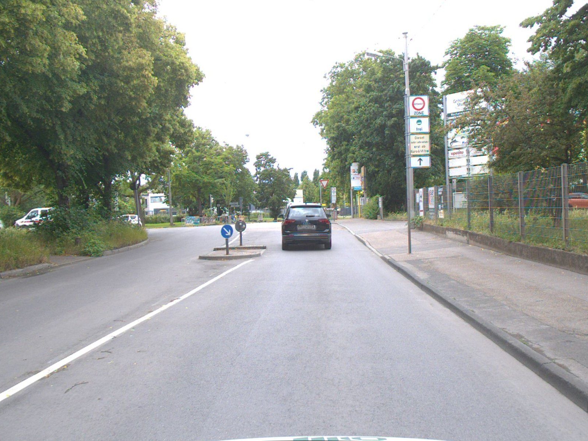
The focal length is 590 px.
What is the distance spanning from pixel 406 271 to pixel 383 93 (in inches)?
1225

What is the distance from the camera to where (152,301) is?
1046 centimetres

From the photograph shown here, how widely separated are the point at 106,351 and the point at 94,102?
654 inches

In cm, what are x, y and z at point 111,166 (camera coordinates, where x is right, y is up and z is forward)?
(-974, 274, 3196)

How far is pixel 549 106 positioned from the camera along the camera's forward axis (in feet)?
45.7

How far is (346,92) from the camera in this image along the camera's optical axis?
200 feet

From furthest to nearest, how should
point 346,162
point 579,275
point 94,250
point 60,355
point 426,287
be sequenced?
point 346,162 → point 94,250 → point 426,287 → point 579,275 → point 60,355

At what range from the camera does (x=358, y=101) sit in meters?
54.5

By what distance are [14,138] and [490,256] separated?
1644 cm

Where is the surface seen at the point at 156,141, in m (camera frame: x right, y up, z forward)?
(-7.98, 4.38, 34.76)

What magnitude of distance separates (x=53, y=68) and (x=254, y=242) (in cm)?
1099

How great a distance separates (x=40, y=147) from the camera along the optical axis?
23485 mm

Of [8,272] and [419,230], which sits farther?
[419,230]

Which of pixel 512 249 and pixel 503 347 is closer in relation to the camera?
pixel 503 347

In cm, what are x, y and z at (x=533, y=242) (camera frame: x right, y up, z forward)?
(547, -47, 1343)

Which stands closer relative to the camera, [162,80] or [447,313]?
[447,313]

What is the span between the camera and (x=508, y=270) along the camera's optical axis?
1213cm

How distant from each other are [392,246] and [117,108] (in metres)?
13.6

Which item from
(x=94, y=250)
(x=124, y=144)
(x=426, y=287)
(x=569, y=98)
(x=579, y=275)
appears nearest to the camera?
(x=579, y=275)

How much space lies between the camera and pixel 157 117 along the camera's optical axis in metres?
29.5

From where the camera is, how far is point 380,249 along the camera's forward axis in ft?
67.3

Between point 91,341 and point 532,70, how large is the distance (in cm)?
1139

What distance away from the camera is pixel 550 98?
16641 mm
